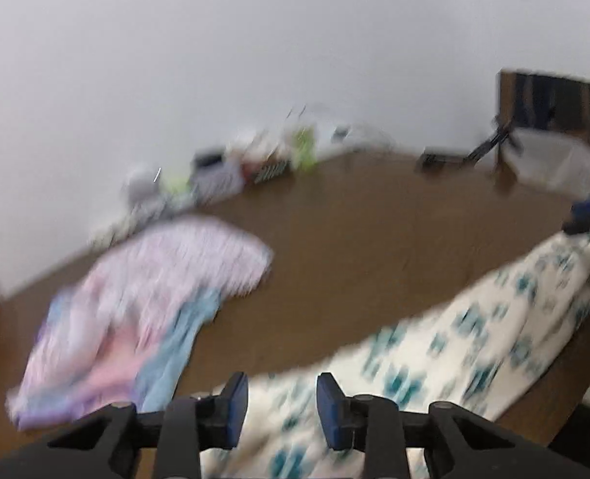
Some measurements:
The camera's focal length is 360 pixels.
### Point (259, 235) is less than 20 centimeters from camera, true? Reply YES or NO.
NO

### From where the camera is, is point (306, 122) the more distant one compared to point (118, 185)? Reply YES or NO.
YES

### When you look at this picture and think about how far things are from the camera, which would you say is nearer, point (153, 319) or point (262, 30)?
Point (153, 319) is closest.

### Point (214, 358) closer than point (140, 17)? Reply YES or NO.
YES

